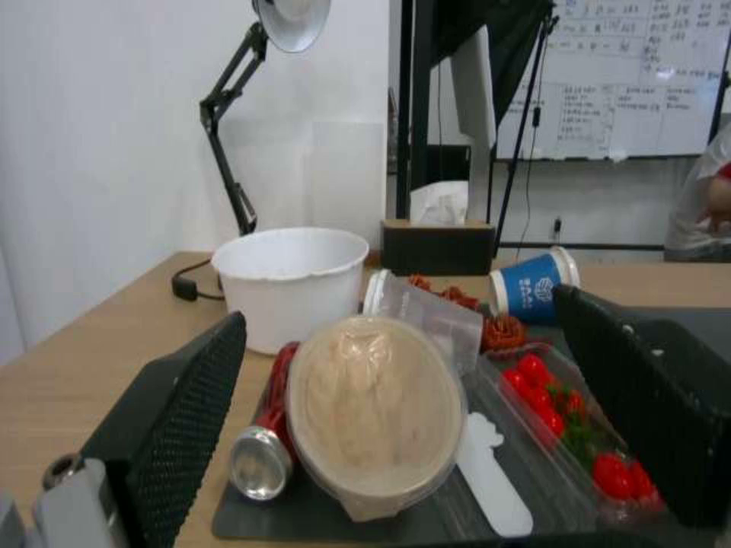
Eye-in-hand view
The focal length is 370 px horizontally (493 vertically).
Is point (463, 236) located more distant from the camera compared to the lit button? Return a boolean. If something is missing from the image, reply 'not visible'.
not visible

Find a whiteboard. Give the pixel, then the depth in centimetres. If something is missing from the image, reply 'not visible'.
(632, 76), 243.0 cm

